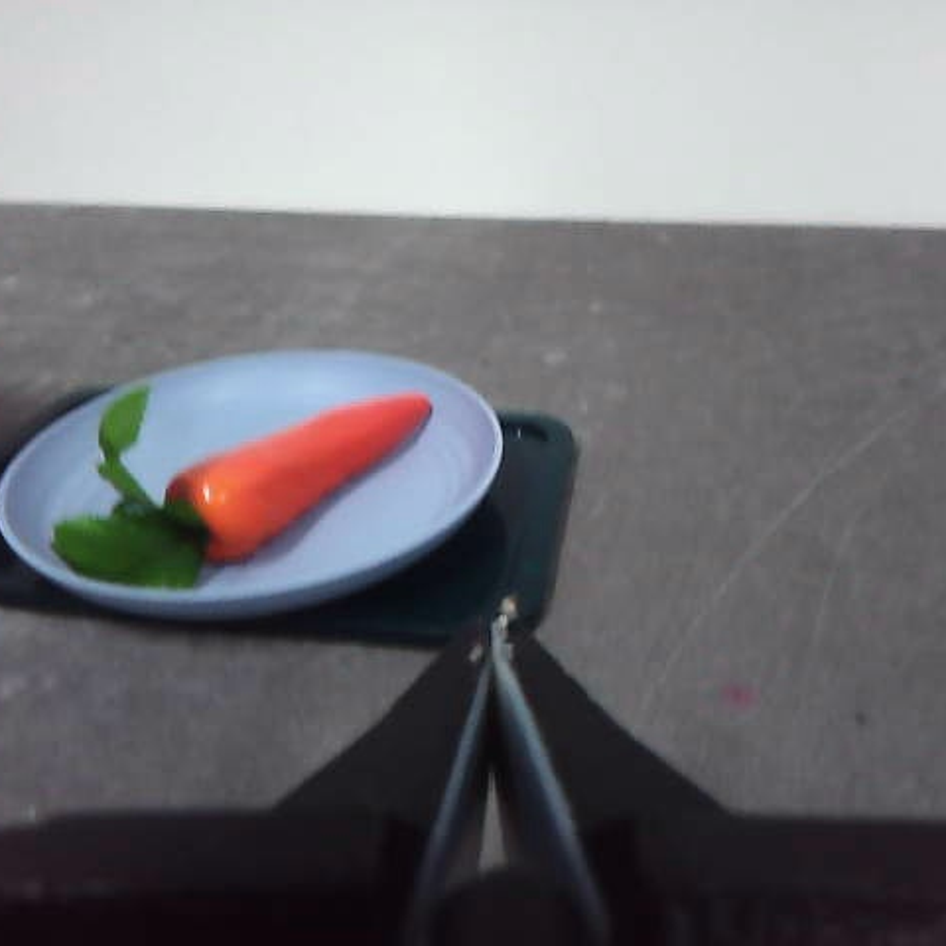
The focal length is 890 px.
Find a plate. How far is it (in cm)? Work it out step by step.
Location: (369, 531)
Opposite edges: (3, 532), (500, 437)
Size in pixels = sqrt((500 - 3)**2 + (532 - 437)**2) = 506 px
Real size ~ 18.8 cm
Depth = focal length * real size / size in pixels = 890 * 18.8 / 506 = 33.1 cm
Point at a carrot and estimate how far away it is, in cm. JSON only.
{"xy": [251, 491], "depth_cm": 32.6}
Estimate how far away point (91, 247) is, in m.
0.715
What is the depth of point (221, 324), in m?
0.572
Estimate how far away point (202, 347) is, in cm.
54.1
